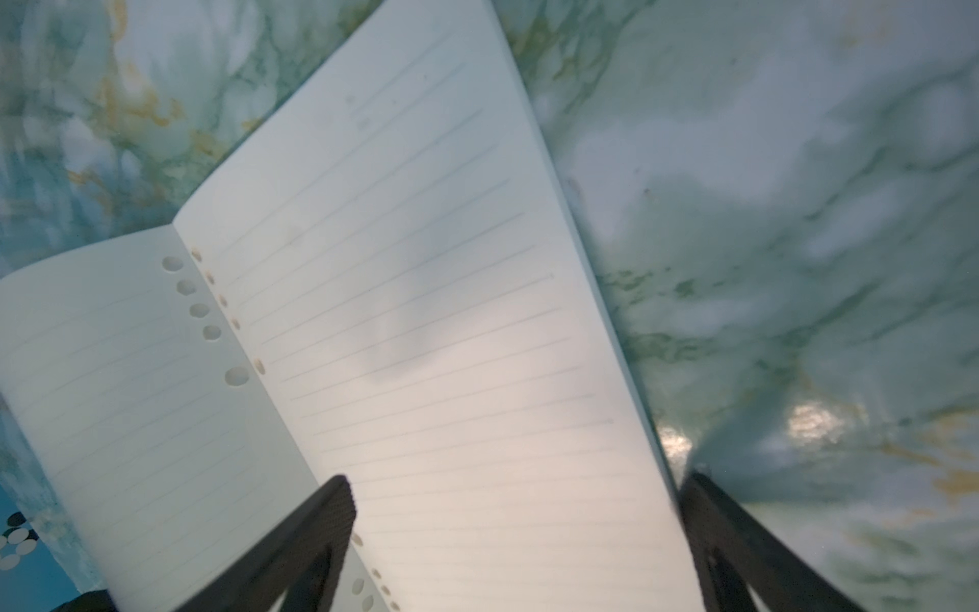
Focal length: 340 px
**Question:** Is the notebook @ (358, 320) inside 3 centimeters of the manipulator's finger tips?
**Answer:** no

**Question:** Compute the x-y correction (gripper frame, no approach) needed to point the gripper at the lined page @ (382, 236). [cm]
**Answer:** left by 3.8 centimeters and up by 5.7 centimeters

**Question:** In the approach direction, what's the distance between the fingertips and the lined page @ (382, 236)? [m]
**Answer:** approx. 0.040 meters

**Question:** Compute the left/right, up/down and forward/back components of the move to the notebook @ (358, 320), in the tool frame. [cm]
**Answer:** left by 5.2 centimeters, up by 2.9 centimeters and forward by 4.1 centimeters

